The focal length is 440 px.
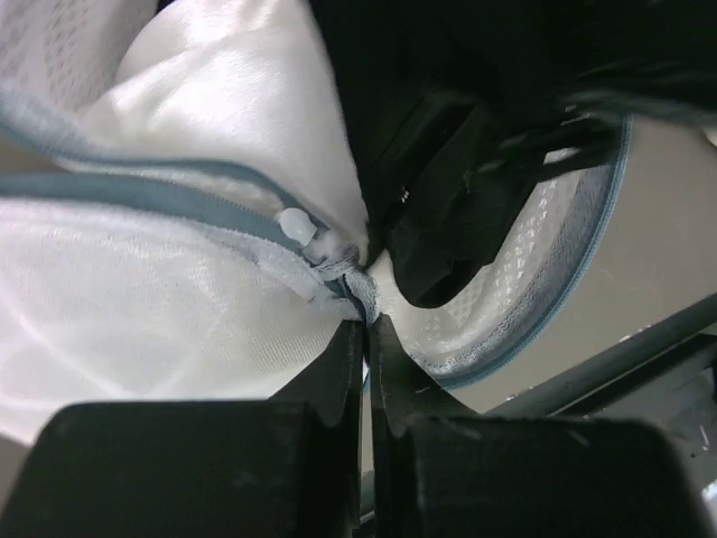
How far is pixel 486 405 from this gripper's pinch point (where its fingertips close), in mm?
171

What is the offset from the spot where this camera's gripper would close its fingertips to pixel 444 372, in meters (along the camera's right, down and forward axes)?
(0.031, 0.022, 0.024)

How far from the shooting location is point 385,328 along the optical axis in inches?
5.07

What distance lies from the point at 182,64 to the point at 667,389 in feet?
1.269

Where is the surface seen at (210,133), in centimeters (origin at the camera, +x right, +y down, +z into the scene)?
(-4.1, -3.6, 11.6)

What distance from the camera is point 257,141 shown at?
11.7 centimetres

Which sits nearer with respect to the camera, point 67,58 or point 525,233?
point 67,58

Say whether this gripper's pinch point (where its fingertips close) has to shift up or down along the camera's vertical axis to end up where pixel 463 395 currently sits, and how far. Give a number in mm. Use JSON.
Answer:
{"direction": "down", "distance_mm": 60}

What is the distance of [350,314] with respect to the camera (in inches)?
5.16

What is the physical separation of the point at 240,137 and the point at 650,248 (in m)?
0.315

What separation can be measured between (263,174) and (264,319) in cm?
4.2

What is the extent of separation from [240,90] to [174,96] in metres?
0.018

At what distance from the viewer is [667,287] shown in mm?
327

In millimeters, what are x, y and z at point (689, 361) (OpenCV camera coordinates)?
(256, 72, 341)

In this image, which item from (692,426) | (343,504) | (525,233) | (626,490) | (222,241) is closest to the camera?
(626,490)

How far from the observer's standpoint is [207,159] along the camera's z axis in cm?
11.7

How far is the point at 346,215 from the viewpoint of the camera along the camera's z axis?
0.126 meters

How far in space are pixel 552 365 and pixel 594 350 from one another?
38 mm

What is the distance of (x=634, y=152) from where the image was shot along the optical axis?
0.301 metres

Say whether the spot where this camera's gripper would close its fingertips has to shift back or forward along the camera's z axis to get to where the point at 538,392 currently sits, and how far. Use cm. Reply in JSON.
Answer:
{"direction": "forward", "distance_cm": 14.9}

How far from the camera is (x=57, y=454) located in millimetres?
32

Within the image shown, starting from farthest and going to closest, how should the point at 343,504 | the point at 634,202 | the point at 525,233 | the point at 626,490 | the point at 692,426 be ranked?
the point at 692,426
the point at 634,202
the point at 525,233
the point at 343,504
the point at 626,490

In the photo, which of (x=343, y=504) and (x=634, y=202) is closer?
(x=343, y=504)

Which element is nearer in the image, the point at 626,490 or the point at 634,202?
the point at 626,490

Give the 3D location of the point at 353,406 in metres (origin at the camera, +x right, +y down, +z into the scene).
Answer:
(-0.002, 0.025, 0.081)

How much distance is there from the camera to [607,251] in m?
0.303

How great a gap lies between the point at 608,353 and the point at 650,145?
0.496 ft
